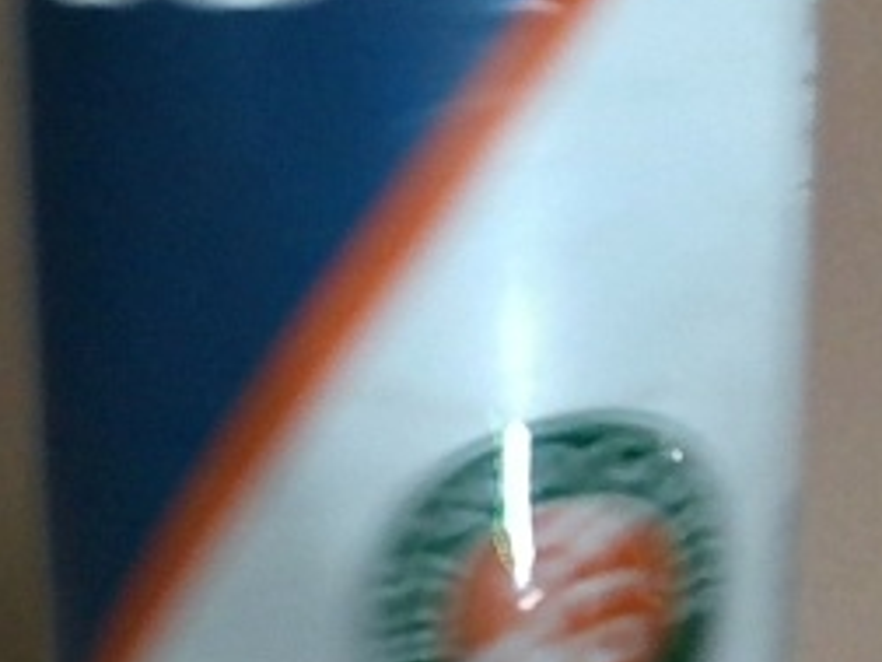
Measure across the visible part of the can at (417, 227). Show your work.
Real size ~ 6.1 cm
Edge pixels: (33, 227), (806, 227)
Size in the image = 806 - 33 = 773 px
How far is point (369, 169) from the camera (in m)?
0.093
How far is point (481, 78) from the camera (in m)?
0.093
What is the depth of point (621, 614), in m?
0.103
